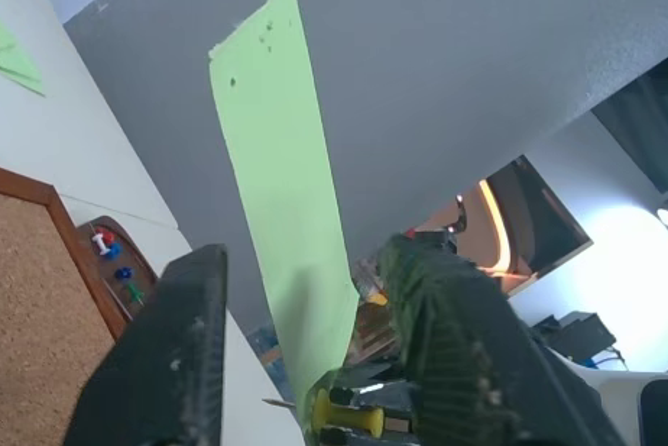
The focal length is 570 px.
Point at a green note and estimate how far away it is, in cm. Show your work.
Location: (263, 86)
Endpoints: (250, 16), (321, 376)
Span in pixels = √((321 - 250)² + (376 - 16)²) = 367 px
Actual span ≈ 7.3 cm
Distance = focal length × actual span / span in pixels = 570 × 7.3 / 367 = 11.3 cm
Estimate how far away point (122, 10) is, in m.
0.814
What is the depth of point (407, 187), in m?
0.905
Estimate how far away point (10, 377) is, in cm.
21.1
